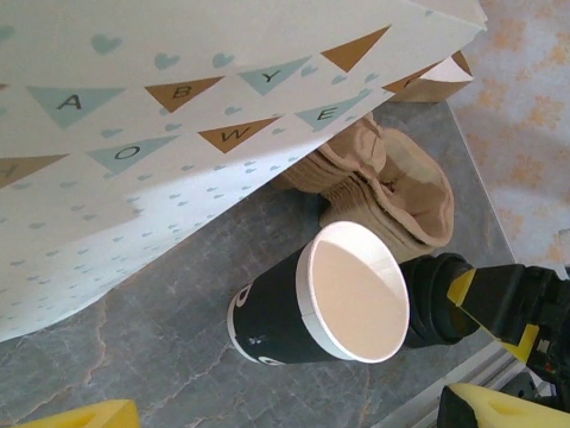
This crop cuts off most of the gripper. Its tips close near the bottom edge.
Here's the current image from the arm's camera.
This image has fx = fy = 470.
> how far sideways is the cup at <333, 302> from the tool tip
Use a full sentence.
Relative to the jaws, the side-to-side position of the cup at <333, 302> is 2.6 cm right.
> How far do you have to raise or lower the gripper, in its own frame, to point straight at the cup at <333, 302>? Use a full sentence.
The gripper's vertical error to the cup at <333, 302>, expressed in its own frame, is 8.2 cm down.
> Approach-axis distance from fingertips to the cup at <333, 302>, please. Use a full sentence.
Along the tool axis, the cup at <333, 302> sits beyond the tool tip by 16.0 cm.
